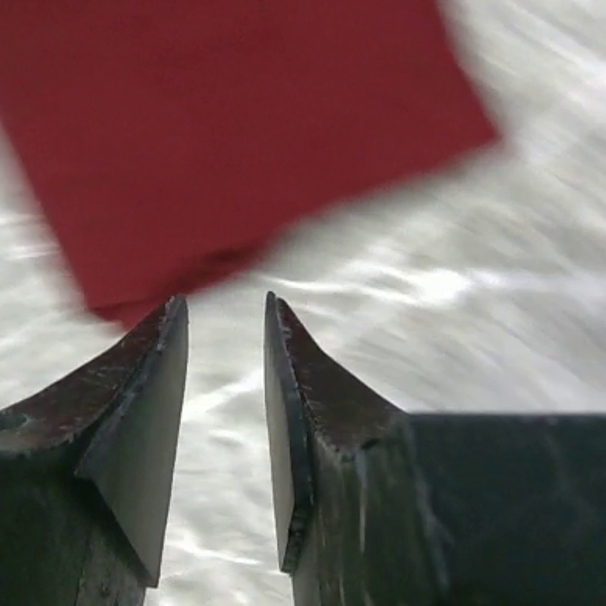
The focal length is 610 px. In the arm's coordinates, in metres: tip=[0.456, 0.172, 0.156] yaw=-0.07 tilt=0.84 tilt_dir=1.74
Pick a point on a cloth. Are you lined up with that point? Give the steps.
Cloth: pixel (211, 50)
Going straight down, the gripper lands at: (314, 256)
Gap right in the image ≈ -0.047 m
Gap up in the image ≈ 0.093 m
Image right, in the arm's axes = (cos(yaw), sin(yaw)) = (cos(-0.07), sin(-0.07)) = (0.998, -0.070)
Image up, in the arm's axes = (-sin(yaw), cos(yaw)) = (0.070, 0.998)
Move = gap right × image right + gap up × image up = -0.047 × (0.998, -0.070) + 0.093 × (0.070, 0.998) = (-0.040, 0.096) m
New position = tip + move = (0.456, 0.172) + (-0.040, 0.096) = (0.416, 0.268) m
Distance to move = √((-0.040)² + 0.096²) = 0.104 m
Lined up (within 0.02 m)? 0.104 ≥ 0.02, so no
